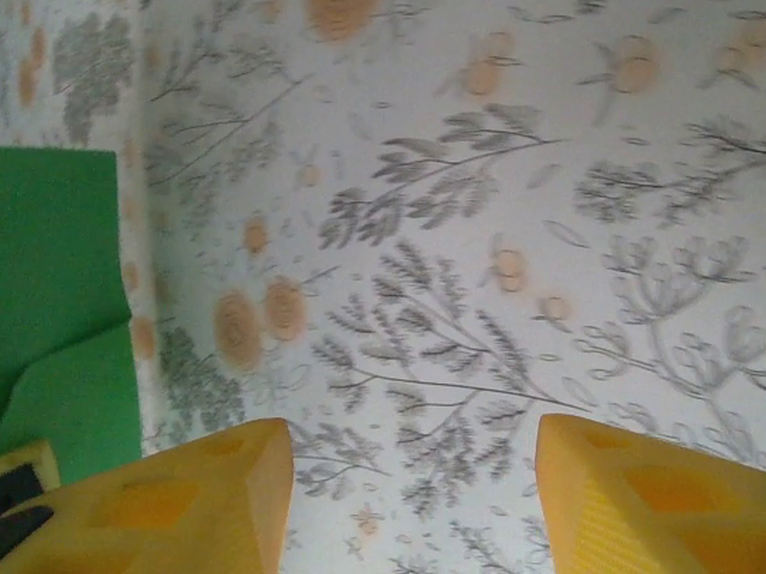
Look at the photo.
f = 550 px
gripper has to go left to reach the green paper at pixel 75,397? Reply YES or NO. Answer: YES
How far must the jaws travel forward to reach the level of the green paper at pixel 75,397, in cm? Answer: 14.9 cm more.
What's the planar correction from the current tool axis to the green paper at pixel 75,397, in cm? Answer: The gripper should go 16.9 cm to the left and 12.0 cm down.
